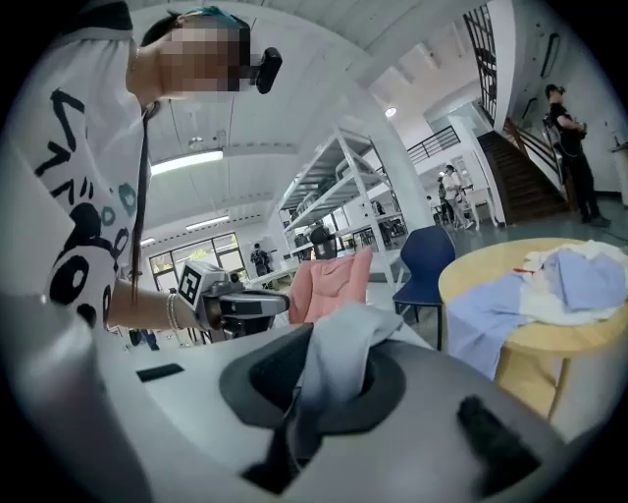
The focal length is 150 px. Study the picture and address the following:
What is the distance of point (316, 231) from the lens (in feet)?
5.528

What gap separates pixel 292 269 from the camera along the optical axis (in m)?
2.280

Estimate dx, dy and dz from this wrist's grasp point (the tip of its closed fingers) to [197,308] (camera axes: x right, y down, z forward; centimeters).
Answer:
(-18.5, 4.1, 8.8)

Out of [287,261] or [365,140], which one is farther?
[287,261]

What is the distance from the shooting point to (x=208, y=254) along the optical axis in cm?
492.3

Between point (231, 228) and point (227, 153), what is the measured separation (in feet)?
12.814

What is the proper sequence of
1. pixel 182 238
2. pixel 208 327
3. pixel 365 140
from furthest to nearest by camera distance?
pixel 182 238 → pixel 365 140 → pixel 208 327

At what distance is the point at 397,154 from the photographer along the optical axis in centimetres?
118.3

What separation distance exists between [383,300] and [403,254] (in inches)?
23.37

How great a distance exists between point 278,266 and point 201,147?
4668 mm

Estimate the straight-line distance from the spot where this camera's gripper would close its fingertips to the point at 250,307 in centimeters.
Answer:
13.2

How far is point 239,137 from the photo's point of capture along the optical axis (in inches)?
70.61

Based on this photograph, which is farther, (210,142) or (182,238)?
(182,238)

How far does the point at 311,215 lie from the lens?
2.188 m

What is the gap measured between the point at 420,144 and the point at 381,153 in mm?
6330

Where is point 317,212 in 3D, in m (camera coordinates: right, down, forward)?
(0.025, -0.570, 2.160)

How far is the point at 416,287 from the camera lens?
3.247ft

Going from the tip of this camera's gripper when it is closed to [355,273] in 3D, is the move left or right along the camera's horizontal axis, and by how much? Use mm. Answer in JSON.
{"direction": "right", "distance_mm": 196}

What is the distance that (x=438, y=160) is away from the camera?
179.30 inches

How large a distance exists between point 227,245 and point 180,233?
5.848ft

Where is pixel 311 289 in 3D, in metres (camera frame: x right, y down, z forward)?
(-0.030, 0.278, 1.052)

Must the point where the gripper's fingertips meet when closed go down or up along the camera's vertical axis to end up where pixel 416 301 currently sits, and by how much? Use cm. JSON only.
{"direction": "down", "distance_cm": 27.3}

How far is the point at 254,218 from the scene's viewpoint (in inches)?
213.74

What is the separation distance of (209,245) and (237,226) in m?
1.322

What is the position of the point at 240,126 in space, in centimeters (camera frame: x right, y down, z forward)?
(-106.6, -177.8, 160.7)

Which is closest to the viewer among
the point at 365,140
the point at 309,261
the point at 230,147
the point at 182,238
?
the point at 309,261

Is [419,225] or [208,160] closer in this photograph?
[419,225]
